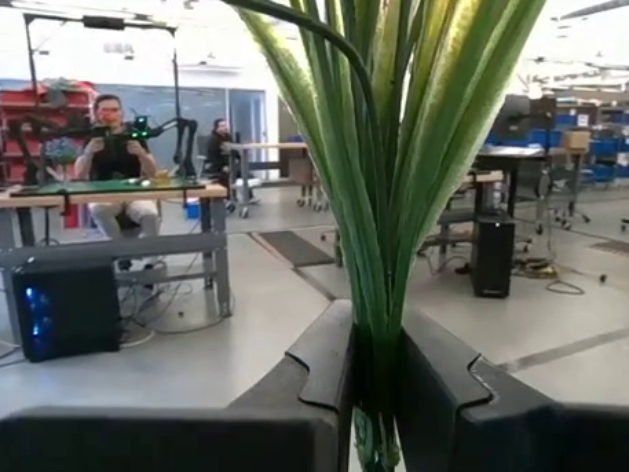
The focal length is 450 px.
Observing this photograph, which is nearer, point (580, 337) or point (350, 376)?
point (350, 376)

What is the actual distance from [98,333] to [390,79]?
2.903 metres

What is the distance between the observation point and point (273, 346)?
2.655 meters

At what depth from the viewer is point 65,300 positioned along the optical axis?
253.9 centimetres

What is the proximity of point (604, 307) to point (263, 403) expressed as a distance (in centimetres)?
356.4

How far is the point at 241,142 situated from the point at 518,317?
4.226 m

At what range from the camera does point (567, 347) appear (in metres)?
2.462

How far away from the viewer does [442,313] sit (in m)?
2.994

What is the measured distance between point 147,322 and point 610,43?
208.65 inches

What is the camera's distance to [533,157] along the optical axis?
4.095 metres

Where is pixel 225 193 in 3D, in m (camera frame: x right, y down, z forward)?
(-0.581, -0.278, 2.951)

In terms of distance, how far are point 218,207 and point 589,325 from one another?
100.42 inches

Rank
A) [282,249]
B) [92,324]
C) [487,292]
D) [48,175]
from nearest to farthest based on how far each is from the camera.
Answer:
[92,324]
[48,175]
[487,292]
[282,249]

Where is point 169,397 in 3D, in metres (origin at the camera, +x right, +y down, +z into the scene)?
(-0.689, 0.771, 2.140)

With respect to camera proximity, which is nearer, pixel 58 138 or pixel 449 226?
pixel 58 138

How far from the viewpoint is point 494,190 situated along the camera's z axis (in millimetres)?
3840

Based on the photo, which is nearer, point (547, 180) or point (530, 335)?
point (530, 335)

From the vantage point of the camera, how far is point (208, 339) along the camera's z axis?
9.052 feet

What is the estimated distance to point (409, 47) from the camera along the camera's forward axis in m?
0.086

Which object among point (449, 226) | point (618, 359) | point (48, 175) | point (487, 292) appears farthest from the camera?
point (449, 226)

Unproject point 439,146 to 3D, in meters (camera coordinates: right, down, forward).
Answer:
(0.026, -0.018, 0.091)

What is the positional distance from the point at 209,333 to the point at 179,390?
2.088 feet

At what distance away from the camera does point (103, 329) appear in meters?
2.633
